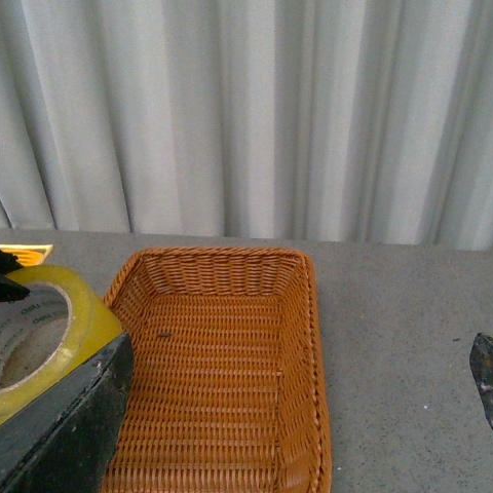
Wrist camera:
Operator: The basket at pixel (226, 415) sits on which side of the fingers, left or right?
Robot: Left.
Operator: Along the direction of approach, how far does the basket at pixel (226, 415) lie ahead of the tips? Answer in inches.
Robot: Roughly 7.3 in.
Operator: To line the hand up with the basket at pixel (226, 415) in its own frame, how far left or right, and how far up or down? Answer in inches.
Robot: Left by 1.6 in / down by 10.4 in.
